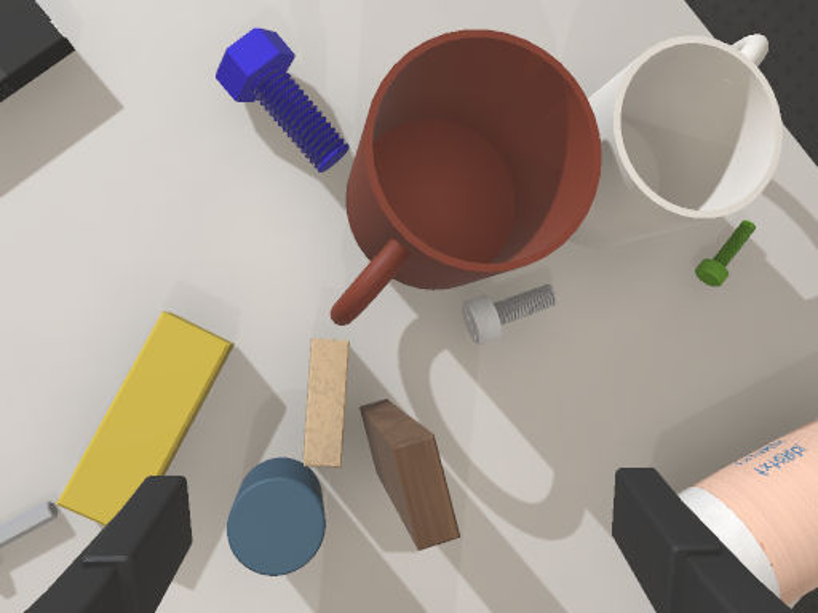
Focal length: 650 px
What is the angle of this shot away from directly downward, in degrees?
10
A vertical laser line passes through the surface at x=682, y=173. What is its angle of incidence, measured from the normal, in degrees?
90
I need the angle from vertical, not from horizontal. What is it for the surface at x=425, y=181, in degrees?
90
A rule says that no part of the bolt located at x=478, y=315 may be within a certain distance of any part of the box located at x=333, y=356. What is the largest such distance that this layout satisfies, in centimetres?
6
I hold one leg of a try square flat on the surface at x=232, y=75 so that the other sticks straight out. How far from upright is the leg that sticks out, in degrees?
60
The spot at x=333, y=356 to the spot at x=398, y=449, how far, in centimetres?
9
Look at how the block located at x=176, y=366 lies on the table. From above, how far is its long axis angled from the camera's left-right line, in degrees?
63
